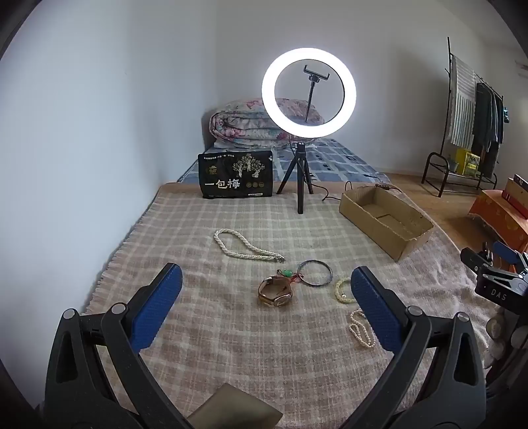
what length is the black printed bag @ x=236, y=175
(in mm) 236
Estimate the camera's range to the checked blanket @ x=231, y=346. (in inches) 10.0
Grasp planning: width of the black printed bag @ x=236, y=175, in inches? 5.9
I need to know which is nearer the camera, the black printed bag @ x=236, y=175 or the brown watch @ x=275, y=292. brown watch
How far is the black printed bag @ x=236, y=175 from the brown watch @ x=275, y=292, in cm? 39.5
